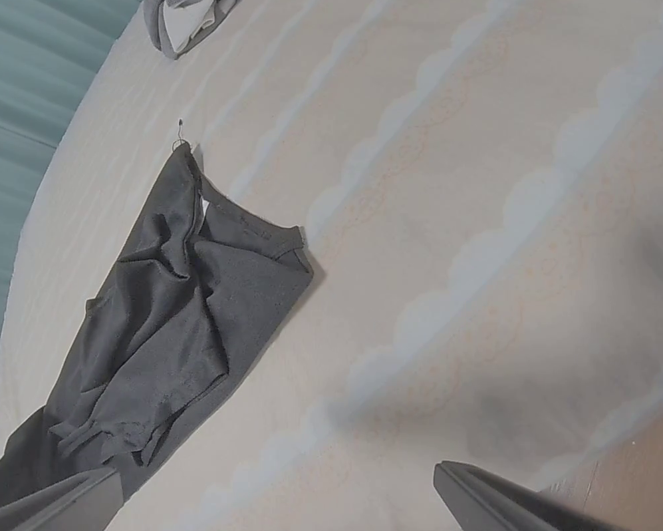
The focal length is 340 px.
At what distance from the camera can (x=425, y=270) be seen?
13.2 cm

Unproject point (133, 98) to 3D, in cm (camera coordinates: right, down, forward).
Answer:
(-30.7, -27.9, 47.2)

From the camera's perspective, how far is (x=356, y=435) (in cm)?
12.7

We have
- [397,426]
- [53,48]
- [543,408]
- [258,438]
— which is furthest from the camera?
[53,48]

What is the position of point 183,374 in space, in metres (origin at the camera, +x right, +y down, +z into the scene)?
(-0.082, 0.061, 0.175)

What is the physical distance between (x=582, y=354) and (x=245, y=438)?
5.79 inches

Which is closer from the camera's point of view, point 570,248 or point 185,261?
point 570,248

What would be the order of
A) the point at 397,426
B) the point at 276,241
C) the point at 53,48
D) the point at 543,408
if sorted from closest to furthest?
the point at 543,408 → the point at 397,426 → the point at 276,241 → the point at 53,48

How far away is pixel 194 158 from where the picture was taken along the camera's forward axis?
269mm

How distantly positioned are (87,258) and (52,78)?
1.409 metres

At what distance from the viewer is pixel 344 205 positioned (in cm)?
16.4

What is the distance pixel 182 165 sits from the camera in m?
0.249

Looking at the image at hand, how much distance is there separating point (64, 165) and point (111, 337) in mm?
877

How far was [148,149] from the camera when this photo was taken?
0.346m

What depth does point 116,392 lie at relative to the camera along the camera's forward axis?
21.7 cm

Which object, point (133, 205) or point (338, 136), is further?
point (133, 205)

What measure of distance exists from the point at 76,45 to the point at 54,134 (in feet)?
1.434

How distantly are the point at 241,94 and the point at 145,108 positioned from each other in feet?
0.790

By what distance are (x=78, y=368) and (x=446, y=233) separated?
13.53 inches

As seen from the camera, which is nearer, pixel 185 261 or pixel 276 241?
pixel 276 241

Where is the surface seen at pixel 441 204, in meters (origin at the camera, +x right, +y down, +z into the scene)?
(0.043, -0.024, 0.136)

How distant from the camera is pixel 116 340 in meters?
0.203

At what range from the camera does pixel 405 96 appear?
16.2 centimetres
